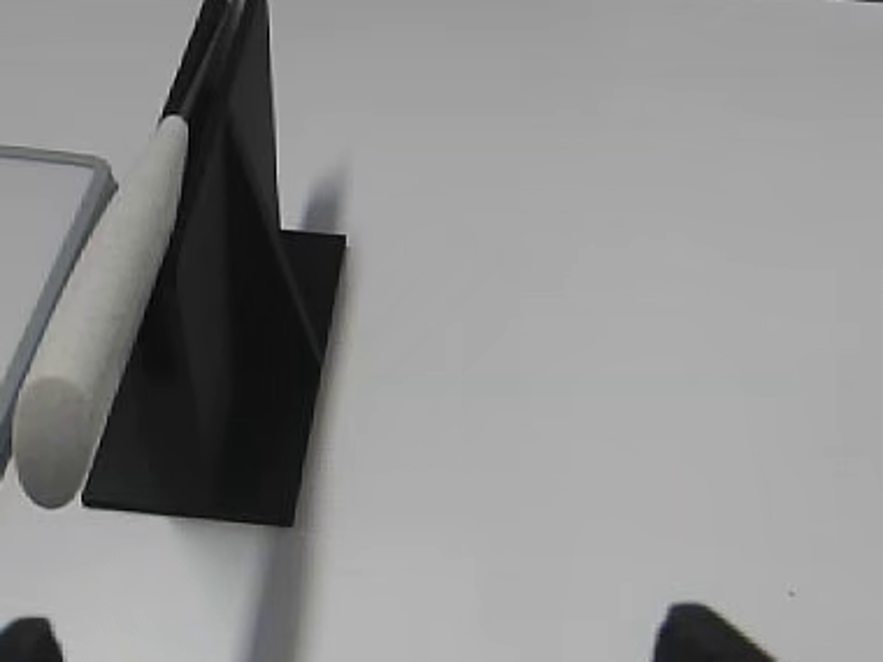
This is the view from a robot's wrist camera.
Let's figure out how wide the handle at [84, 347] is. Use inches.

The width of the handle at [84, 347] is 0.7 inches.

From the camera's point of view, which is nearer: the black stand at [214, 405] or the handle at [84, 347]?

Comparing how far the black stand at [214, 405] and the handle at [84, 347] are from the camera, the nearer is the handle.

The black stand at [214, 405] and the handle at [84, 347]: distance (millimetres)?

The straight-line distance between the black stand at [214, 405] and the handle at [84, 347] is 131 millimetres.

